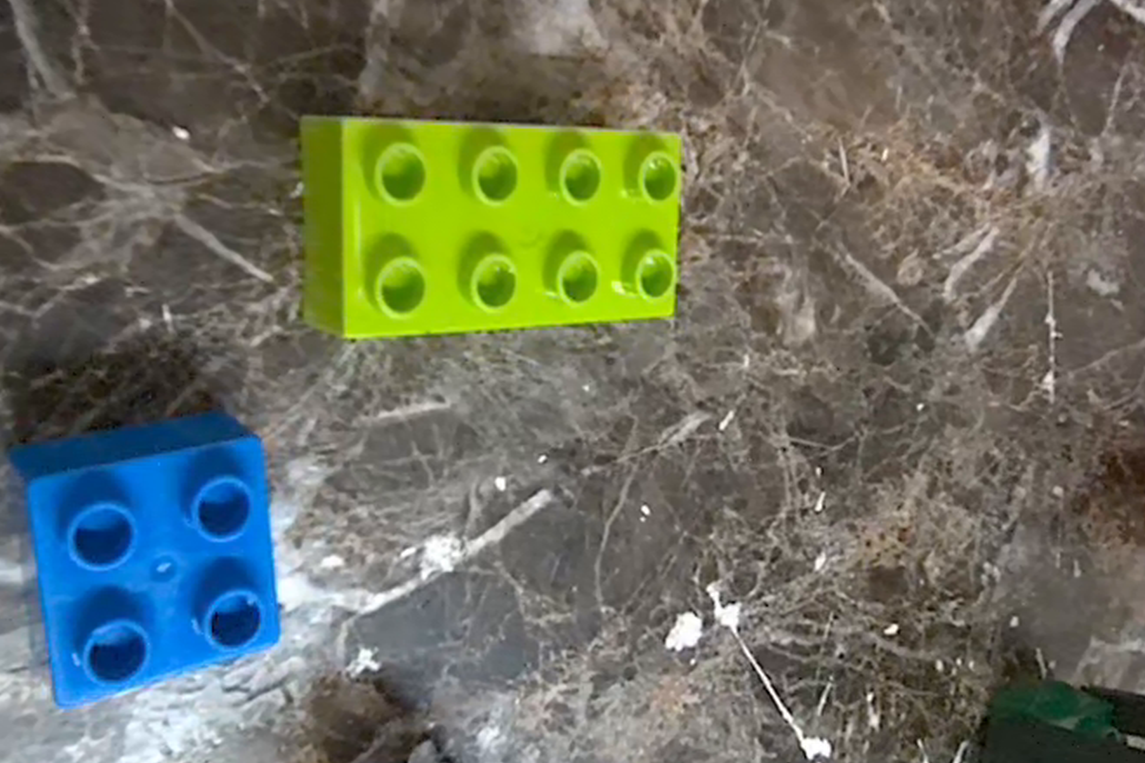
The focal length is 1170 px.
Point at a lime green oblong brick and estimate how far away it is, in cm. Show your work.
Pixel: (478, 228)
Edges: (306, 227), (678, 227)
Span in pixels = 678 - 306 = 372 px
True span ≈ 6.5 cm
Distance = focal length · true span / span in pixels = 1170 · 6.5 / 372 = 20.4 cm
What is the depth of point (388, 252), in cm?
18.0
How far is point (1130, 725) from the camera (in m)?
0.329
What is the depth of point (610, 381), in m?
0.234
